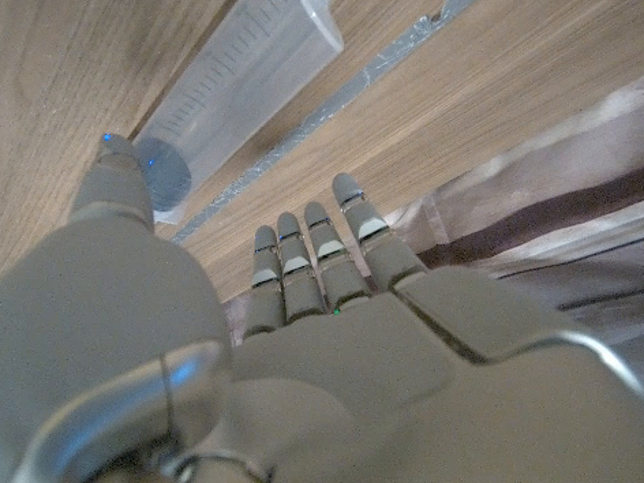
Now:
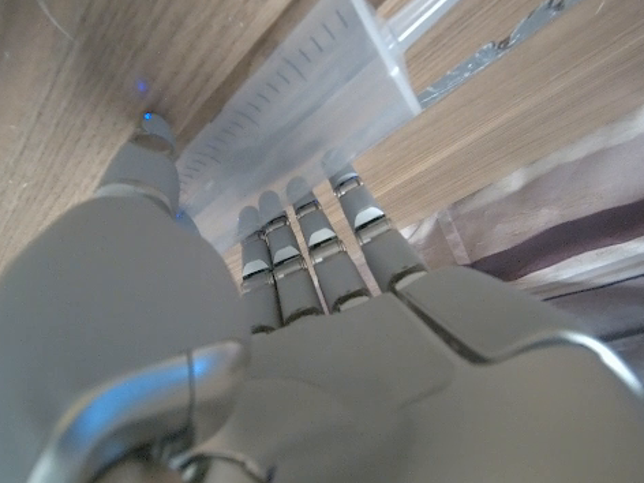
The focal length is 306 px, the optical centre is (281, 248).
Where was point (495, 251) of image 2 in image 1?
[472, 231]
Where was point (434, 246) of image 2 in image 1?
[418, 228]
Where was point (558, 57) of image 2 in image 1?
[496, 36]
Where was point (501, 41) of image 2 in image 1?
[434, 15]
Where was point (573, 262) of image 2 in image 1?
[542, 240]
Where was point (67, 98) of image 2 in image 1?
[88, 36]
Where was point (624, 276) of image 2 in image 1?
[588, 252]
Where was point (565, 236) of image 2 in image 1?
[535, 216]
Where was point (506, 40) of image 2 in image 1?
[439, 14]
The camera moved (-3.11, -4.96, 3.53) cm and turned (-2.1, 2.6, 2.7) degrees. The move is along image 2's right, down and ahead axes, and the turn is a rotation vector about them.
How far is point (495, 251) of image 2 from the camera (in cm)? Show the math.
In image 1: (472, 231)
Lens distortion: small
Corrected for the turn = (472, 231) rotated by (2.1, -2.6, -2.7) degrees = (453, 212)
Parallax in x = 453 - 495 = -42 px
Pixels from centre = 453 - 281 = 172 px
Depth = (focal length · move right - pixels from centre · move ahead) / parallax = (306 · (-3.11) - 172 · 3.53) / (-42) = (-951.66 - 607.16) / (-42) = -1558.82 / (-42) = 37.1 cm
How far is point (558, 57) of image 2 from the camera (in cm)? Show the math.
In image 1: (496, 36)
Lens distortion: small, but non-square pixels can throw off triangulation
Depth by eye ≈ 18.8 cm
